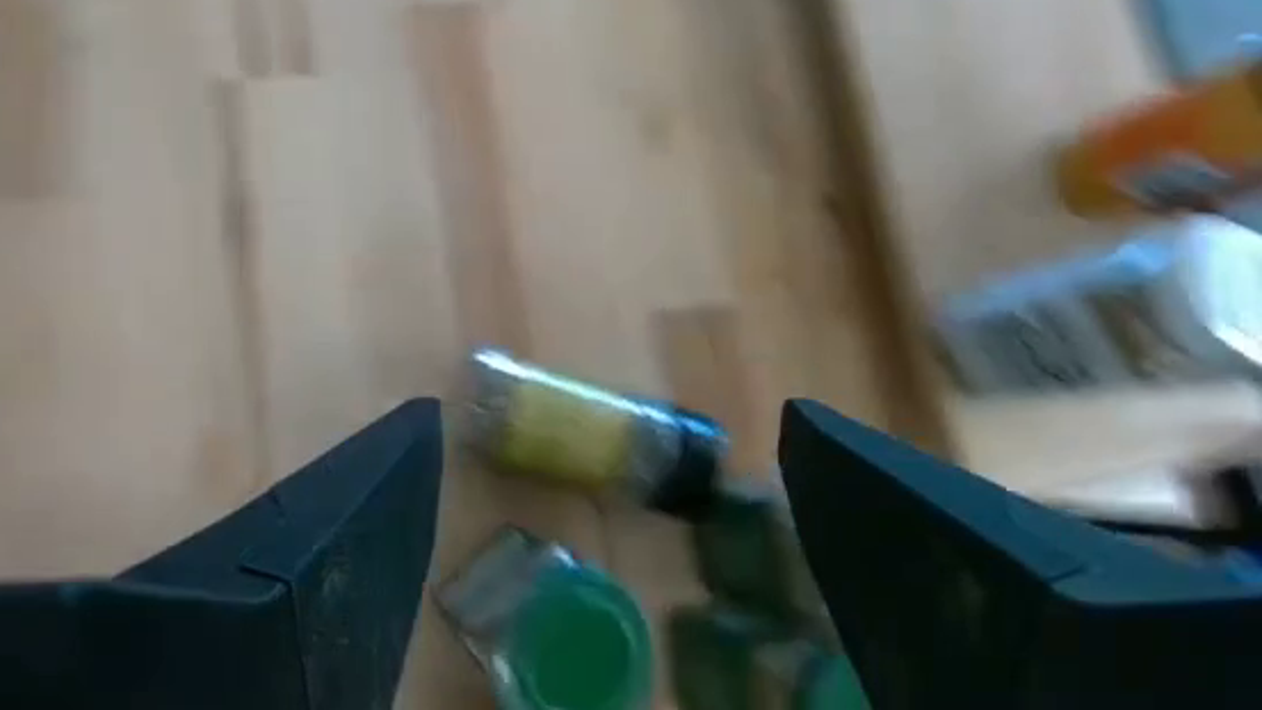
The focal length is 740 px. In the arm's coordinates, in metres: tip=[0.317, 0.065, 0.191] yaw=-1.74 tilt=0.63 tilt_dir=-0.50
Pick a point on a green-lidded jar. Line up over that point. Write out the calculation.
Green-lidded jar: at (544, 617)
Spot straight below the gripper: (453, 460)
Offset right in the image ≈ 0.013 m
Offset up in the image ≈ -0.043 m
Image right, in the arm's axes = (cos(yaw), sin(yaw)) = (cos(-1.74), sin(-1.74)) = (-0.168, -0.986)
Image up, in the arm's axes = (-sin(yaw), cos(yaw)) = (0.986, -0.168)
Move = offset right · image right + offset up · image up = 0.013 · (-0.168, -0.986) + (-0.043) · (0.986, -0.168) = (-0.045, -0.006) m
Target = tip + move = (0.317, 0.065) + (-0.045, -0.006) = (0.272, 0.059) m
Distance to move = √((-0.045)² + (-0.006)²) = 0.045 m
Lined up before the move (within 0.02 m)? 0.045 ≥ 0.02, so no
